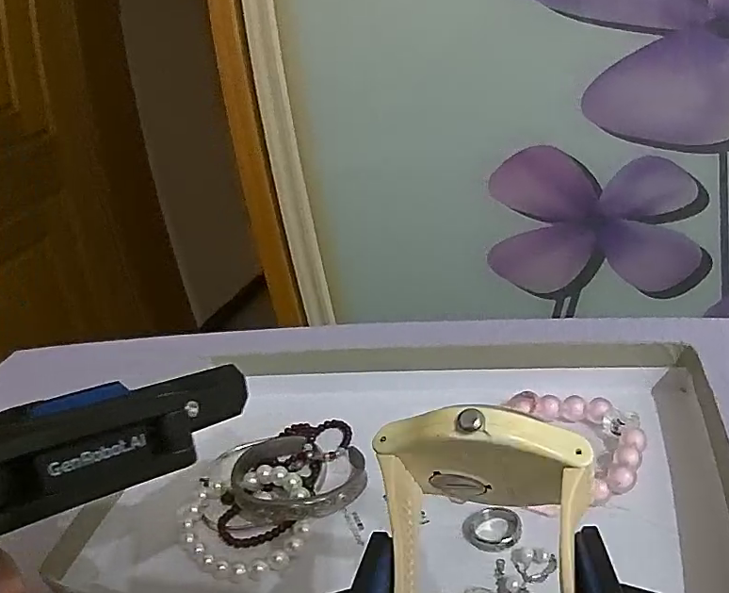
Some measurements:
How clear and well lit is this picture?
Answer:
It is fairly dim and a little soft and grainy, but the main things are still easy to make out.
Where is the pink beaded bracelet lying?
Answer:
In the white tray, on the right side
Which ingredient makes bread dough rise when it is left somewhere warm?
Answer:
Yeast
what is distance of the cream-coloured wristwatch located at (477, 461) to the camera
Answer:
110 millimetres
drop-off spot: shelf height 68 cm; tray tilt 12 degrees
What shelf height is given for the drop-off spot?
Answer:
68 cm
What distance separates the surface at (86, 261) from the surface at (329, 505)?
Answer:
1556 millimetres
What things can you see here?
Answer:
A pale watch, several bracelets, a ring and other small jewellery in a shallow white tray, with a black gripper, a wooden door and a wall with purple flowers.
